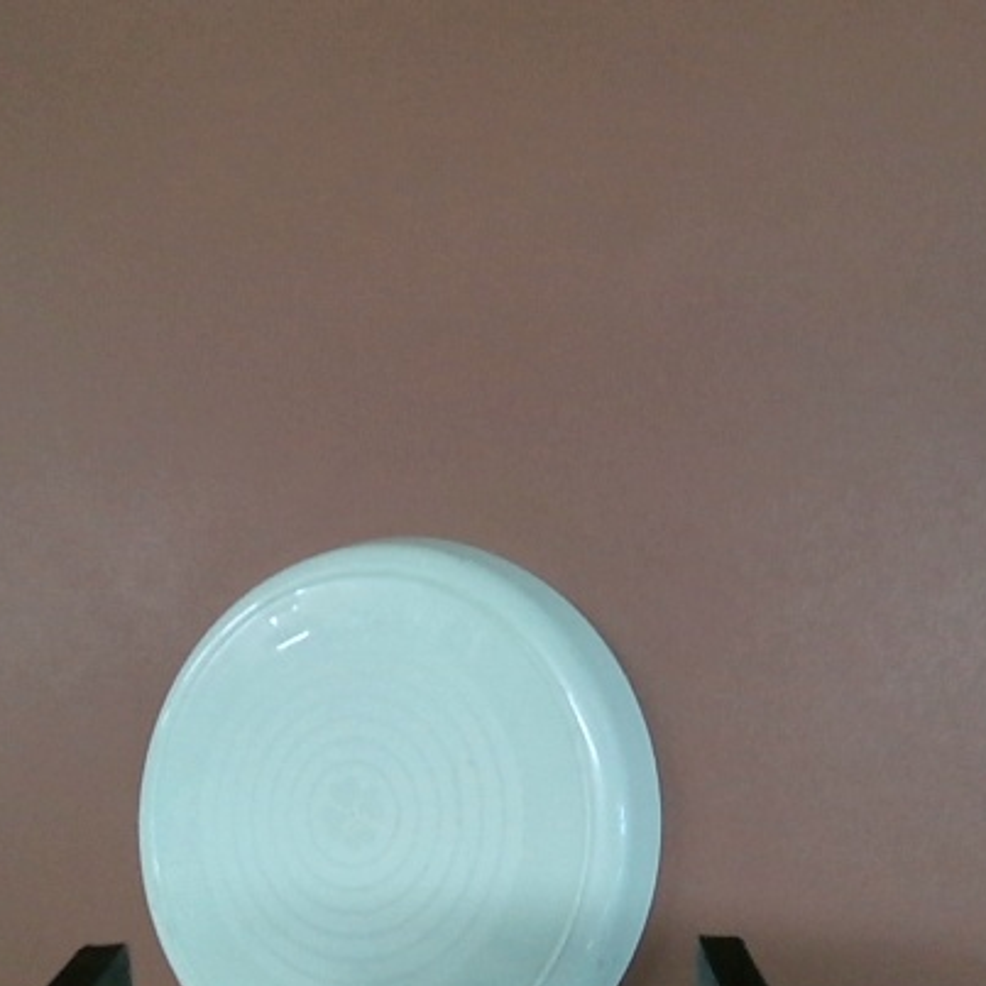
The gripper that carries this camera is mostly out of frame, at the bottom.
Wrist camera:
Q: What's the approach-axis offset to the plate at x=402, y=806 from the fingertips? Tell me briefly.
A: Something like 11.4 cm.
Q: Relative to the gripper, how far over to the left or right is the plate? Tell me briefly.
A: 1.2 cm left to line up with the plate.
